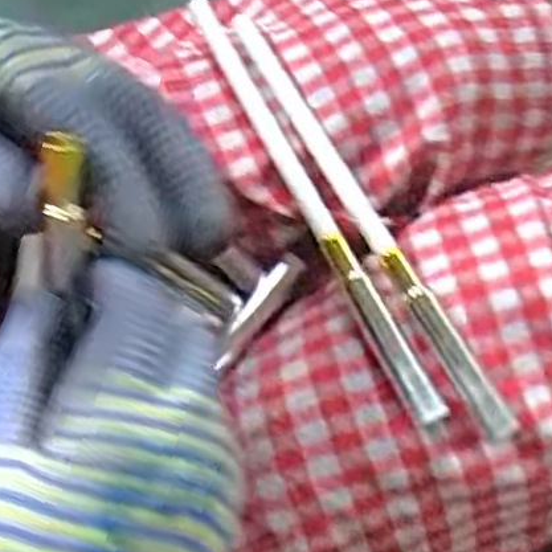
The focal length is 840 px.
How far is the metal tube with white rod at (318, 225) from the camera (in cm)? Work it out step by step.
Opposite edges: (189, 1), (436, 425)
Actual span ~ 21.7 cm
Span in pixels = sqrt((436 - 189)**2 + (425 - 1)**2) = 491 px
Depth = focal length * actual span / span in pixels = 840 * 21.7 / 491 = 37.1 cm
